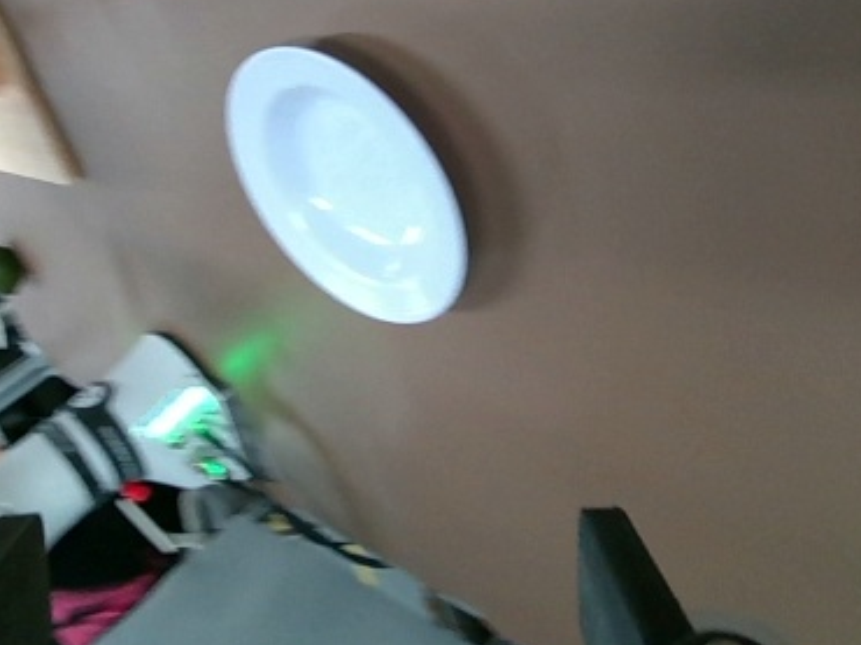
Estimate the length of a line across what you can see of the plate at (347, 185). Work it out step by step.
Real span: about 21.6 cm
Edges: (252, 59), (442, 312)
Apparent span = sqrt((442 - 252)^2 + (312 - 59)^2) = 316 px
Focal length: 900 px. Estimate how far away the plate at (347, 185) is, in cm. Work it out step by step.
Depth = focal length * real span / apparent span = 900 * 21.6 / 316 = 61.5 cm
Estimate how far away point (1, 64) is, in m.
1.000
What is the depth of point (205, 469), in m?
1.077
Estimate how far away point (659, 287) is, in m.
0.512
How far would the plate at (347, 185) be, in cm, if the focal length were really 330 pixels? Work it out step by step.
Depth = focal length * real span / apparent span = 330 * 21.6 / 316 = 22.6 cm
